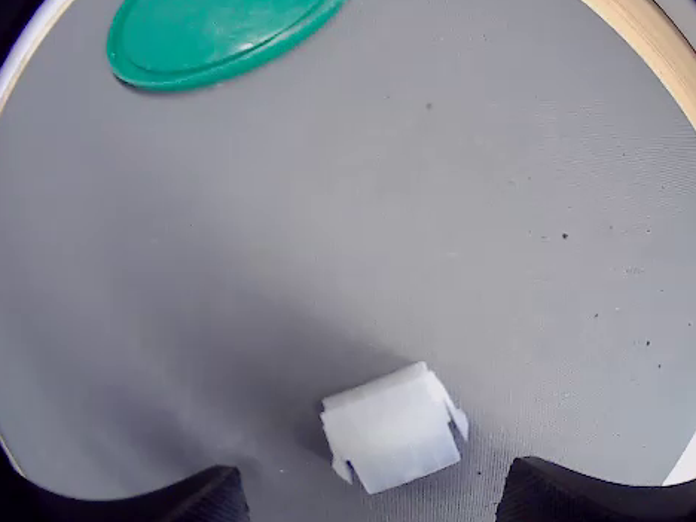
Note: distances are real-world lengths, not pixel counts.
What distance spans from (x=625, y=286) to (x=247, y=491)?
0.379 ft

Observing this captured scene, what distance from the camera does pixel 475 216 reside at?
0.300ft

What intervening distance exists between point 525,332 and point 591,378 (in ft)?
0.090

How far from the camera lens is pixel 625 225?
3.61 inches

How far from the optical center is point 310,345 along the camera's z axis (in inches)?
3.53

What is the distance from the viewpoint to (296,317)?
0.090 meters

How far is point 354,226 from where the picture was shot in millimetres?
91

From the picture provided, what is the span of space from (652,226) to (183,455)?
14.8cm

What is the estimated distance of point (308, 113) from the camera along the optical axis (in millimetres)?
92

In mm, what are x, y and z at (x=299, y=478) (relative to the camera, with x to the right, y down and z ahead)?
(-13, 53, 88)

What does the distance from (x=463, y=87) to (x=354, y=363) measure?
70 millimetres

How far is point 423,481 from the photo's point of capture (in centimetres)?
8.9

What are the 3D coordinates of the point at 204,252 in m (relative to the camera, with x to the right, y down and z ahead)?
(-0.033, -0.002, 0.090)

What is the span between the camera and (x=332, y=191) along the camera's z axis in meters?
0.091

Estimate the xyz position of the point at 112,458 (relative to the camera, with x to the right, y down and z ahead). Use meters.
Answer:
(-0.075, 0.062, 0.087)

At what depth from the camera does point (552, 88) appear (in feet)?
0.305

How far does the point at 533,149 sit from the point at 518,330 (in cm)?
4.4

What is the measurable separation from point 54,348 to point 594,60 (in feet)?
0.640
